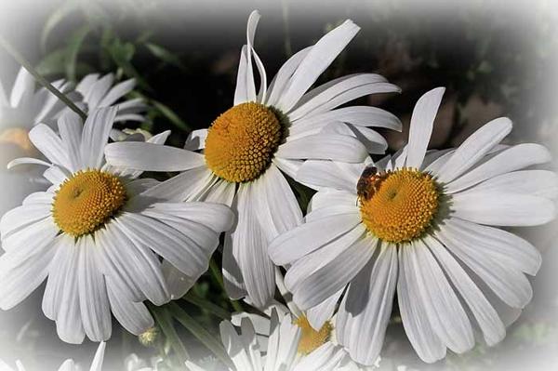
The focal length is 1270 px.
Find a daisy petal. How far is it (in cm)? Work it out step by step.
Position in the image: (373, 306)
Edge pixels: (356, 361), (387, 245)
Size in pixels = √((387 - 356)² + (361 - 245)²) = 120 px
True size ≈ 3.2 cm
Depth = focal length × true size / size in pixels = 1270 × 3.2 / 120 = 33.9 cm
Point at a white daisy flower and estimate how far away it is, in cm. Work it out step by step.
Position in the image: (270, 152)
Edge pixels: (222, 263), (356, 26)
Size in pixels = √((356 - 222)² + (263 - 26)²) = 272 px
True size ≈ 7.7 cm
Depth = focal length × true size / size in pixels = 1270 × 7.7 / 272 = 36.0 cm
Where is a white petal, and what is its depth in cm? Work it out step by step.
Position in the image: (253, 250)
Edge pixels: (241, 184), (262, 306)
Size in pixels = √((262 - 241)² + (306 - 184)²) = 124 px
True size ≈ 3.4 cm
Depth = focal length × true size / size in pixels = 1270 × 3.4 / 124 = 34.8 cm
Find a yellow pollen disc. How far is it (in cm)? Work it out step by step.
Position in the image: (243, 142)
Edge pixels: (217, 175), (269, 109)
Size in pixels = √((269 - 217)² + (175 - 109)²) = 84 px
True size ≈ 2.4 cm
Depth = focal length × true size / size in pixels = 1270 × 2.4 / 84 = 36.3 cm
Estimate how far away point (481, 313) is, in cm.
32.7
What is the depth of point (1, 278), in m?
0.368
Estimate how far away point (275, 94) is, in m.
0.372
